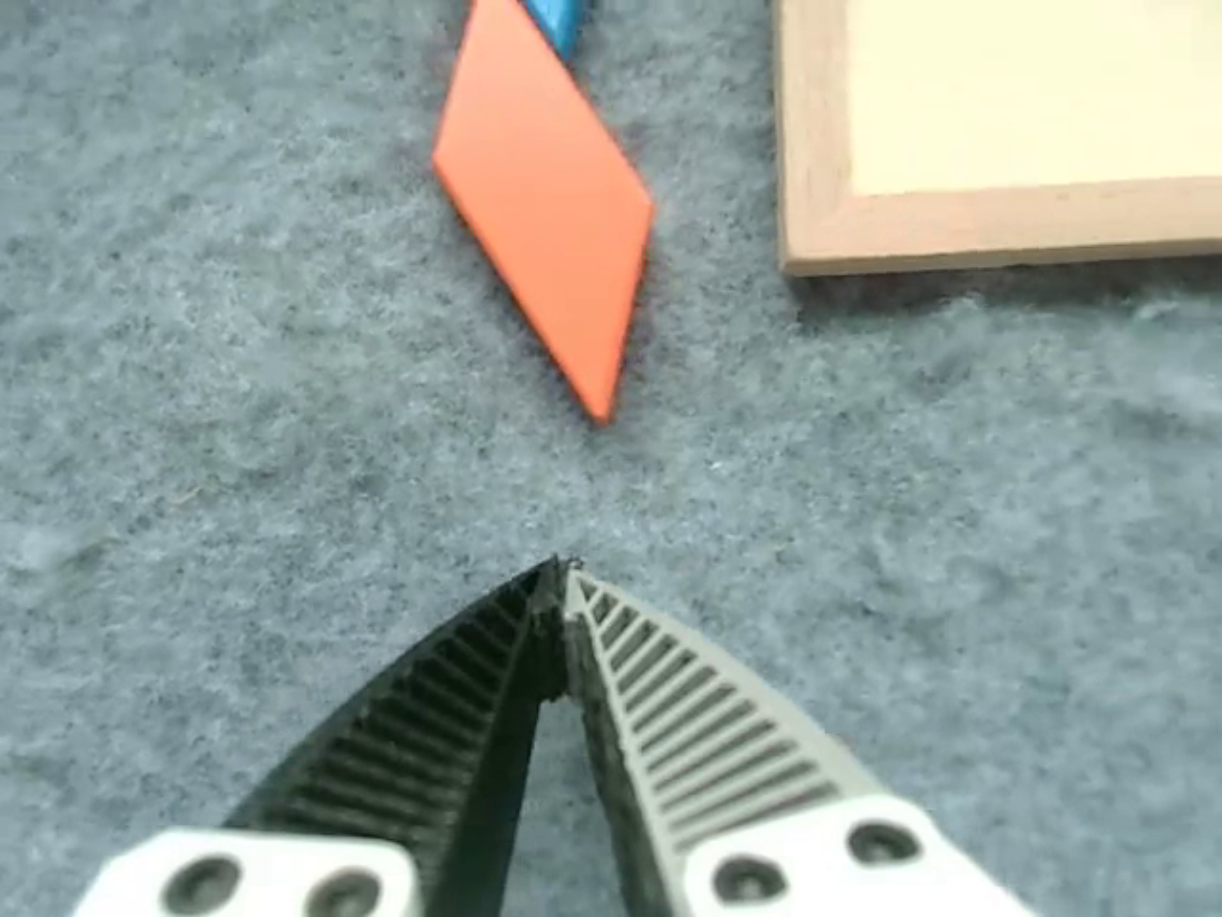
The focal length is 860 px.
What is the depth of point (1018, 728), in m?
0.125
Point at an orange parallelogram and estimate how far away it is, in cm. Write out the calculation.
Location: (548, 197)
Opposite edges: (485, 246), (624, 158)
Size in the image = sqrt((624 - 485)^2 + (246 - 158)^2) = 165 px
Actual size: about 2.5 cm
Distance from the camera = focal length * actual size / size in the image = 860 * 2.5 / 165 = 13.0 cm
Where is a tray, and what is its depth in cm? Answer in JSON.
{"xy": [812, 115], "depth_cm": 12.9}
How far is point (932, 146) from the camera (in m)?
0.128
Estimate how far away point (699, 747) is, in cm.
8.9
